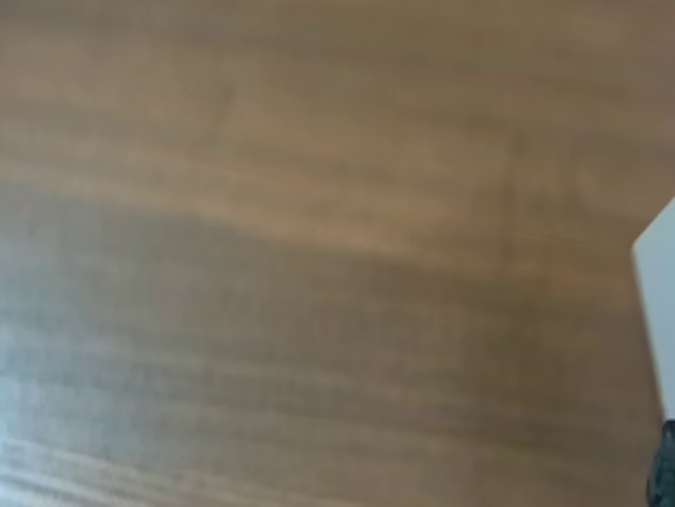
Guess how far pixel <300, 473> is from the lens. Answer in cm. Leave out the unit.
28.7
Which one is farther, camera-wise: pixel <238, 102> or pixel <253, 402>?
pixel <238, 102>
Need depth of pixel <100, 324> from the camera. Answer in cm. Leave out the unit.
30.8
Say whether pixel <589, 324> sits closer to the lens than pixel <277, 100> does. Write 1 for yes and 0 for no.
1
What's the camera depth reading for pixel <318, 365> (cm)? Leave out the unit.
31.3
